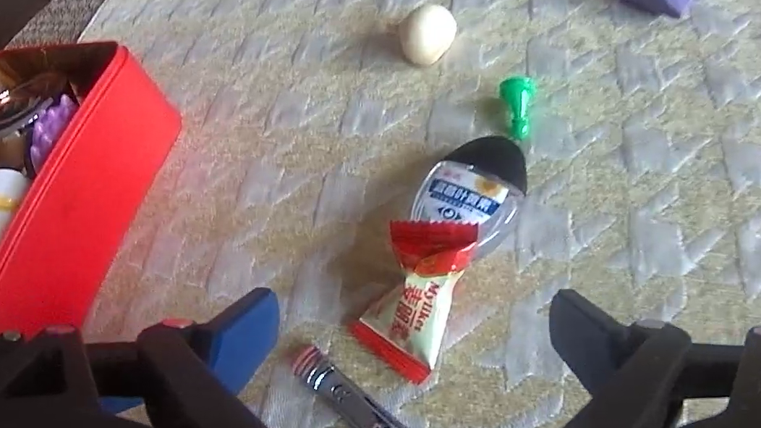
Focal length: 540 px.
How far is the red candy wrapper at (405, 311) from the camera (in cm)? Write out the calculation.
Real span ≈ 5.3 cm
Edges: (388, 362), (436, 221)
Span in pixels = sqrt((436 - 388)^2 + (362 - 221)^2) = 149 px
Depth = focal length * real span / span in pixels = 540 * 5.3 / 149 = 19.2 cm
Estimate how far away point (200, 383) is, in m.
0.07
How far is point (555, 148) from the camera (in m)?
0.22
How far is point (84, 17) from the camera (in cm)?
42.5
